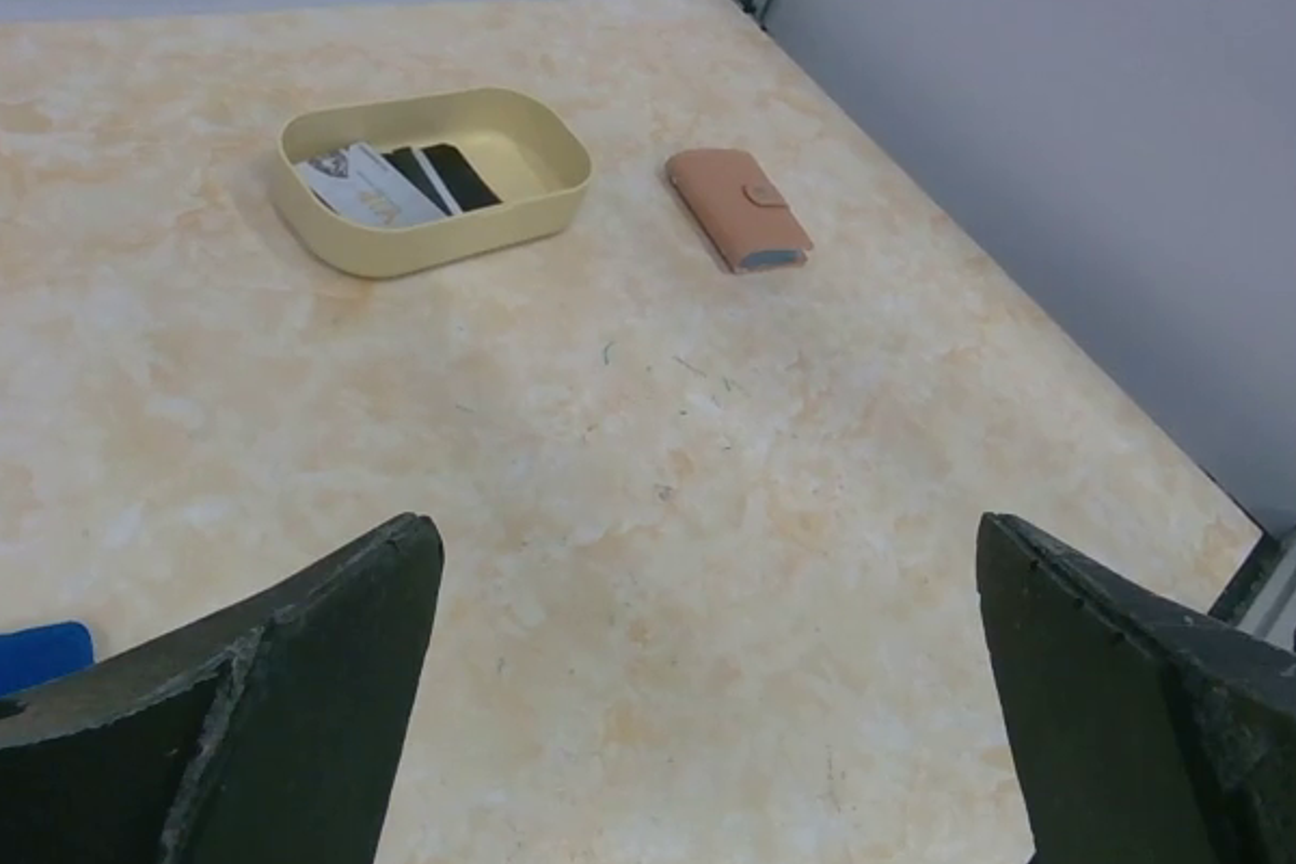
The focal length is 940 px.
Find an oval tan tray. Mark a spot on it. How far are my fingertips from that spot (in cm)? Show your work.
Where the fingertips would meet: pixel (704, 539), depth ≈ 14.9 cm
Oval tan tray: pixel (525, 156), depth ≈ 63.3 cm
Ahead = object depth - fingertip depth = 63.3 - 14.9 = 48.4 cm
Right of the fingertips ≈ -12.1 cm
Down from the fingertips ≈ -19.6 cm
Total distance = √(ahead² + right² + down²) = √(48.4² + (-12.1)² + (-19.6)²) = 53.6 cm
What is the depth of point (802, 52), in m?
0.975
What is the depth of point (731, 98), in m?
0.812
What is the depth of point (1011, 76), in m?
0.832
